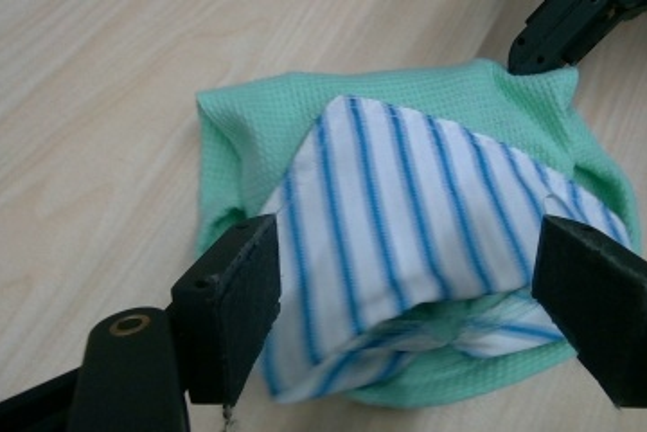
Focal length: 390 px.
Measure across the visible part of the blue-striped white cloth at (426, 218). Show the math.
Actual size ~ 8.4 cm
Edges: (402, 109), (456, 348)
Size in pixels = sqrt((456 - 402)**2 + (348 - 109)**2) = 245 px
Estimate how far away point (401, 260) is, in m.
0.126
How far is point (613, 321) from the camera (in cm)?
7.3
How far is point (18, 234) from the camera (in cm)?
14.3
